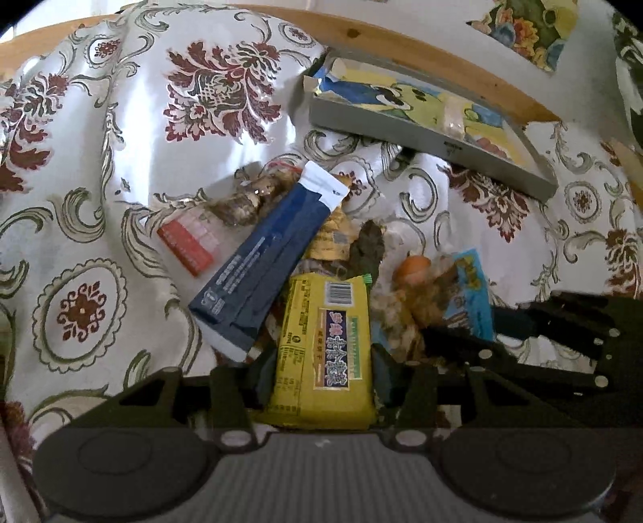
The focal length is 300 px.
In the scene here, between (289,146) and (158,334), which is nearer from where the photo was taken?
(158,334)

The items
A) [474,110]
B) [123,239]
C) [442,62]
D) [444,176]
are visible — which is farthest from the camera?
[474,110]

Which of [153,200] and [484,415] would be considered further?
[153,200]

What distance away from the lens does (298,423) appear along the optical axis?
11.9cm

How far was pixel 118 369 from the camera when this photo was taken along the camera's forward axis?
0.13 metres

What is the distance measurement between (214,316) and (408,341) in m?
0.12

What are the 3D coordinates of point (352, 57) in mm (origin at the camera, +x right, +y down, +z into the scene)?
(49, -382, 407)

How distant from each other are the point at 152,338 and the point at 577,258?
0.45 meters

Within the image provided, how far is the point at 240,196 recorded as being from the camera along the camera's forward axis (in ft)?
0.68

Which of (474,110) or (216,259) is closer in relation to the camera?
(216,259)

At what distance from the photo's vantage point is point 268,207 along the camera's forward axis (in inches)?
8.51

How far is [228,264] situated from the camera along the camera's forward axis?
7.12 inches

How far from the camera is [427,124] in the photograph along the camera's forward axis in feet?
1.17

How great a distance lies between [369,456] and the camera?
5.4 centimetres

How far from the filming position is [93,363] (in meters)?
0.13

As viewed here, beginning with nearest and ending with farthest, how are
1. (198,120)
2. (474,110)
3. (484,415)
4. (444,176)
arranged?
(484,415), (198,120), (444,176), (474,110)

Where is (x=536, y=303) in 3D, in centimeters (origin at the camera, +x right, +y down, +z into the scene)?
(12.7, 1.5, 14.5)

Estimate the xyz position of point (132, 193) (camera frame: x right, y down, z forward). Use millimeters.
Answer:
(-144, -65, 183)

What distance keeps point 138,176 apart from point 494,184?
0.38m

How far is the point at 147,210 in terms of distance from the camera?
0.644ft

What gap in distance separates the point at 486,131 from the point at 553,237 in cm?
22.9

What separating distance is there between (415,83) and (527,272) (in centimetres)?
37.8

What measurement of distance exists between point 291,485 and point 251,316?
0.13m
